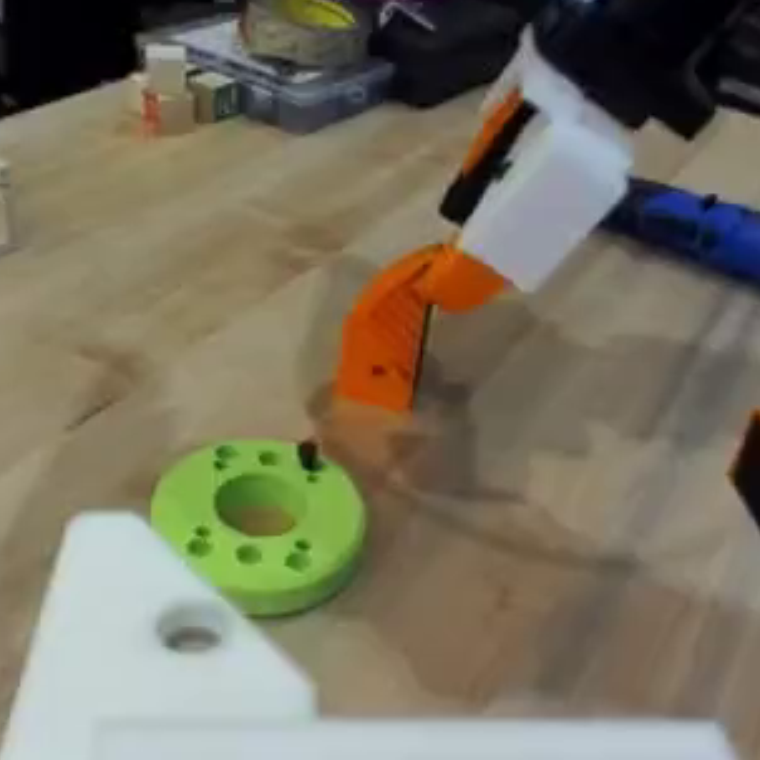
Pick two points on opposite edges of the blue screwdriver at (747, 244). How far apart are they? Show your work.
True size ≈ 4.7 cm
Edges: (737, 279), (758, 209)
Size in the image = √((758 - 737)² + (279 - 209)²) = 73 px
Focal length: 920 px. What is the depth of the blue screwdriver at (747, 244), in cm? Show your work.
Depth = focal length · true size / size in the image = 920 · 4.7 / 73 = 59.2 cm
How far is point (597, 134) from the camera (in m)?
0.338
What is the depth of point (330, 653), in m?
0.345
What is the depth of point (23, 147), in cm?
68.3
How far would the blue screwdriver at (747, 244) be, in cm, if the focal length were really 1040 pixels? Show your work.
Depth = focal length · true size / size in the image = 1040 · 4.7 / 73 = 67.0 cm
